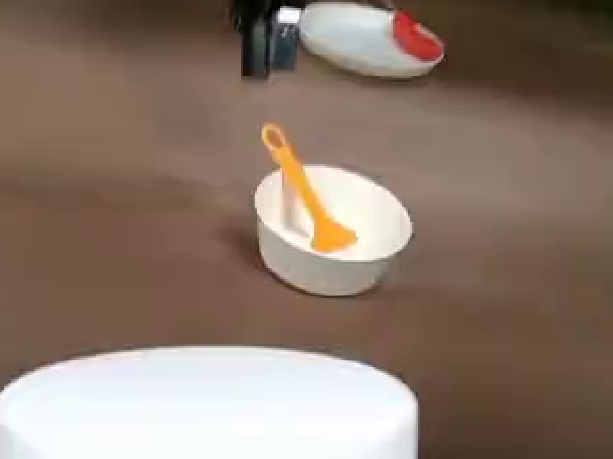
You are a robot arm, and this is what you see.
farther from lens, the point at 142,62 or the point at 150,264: The point at 142,62.
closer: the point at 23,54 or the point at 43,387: The point at 43,387.
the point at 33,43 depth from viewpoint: 31 inches.
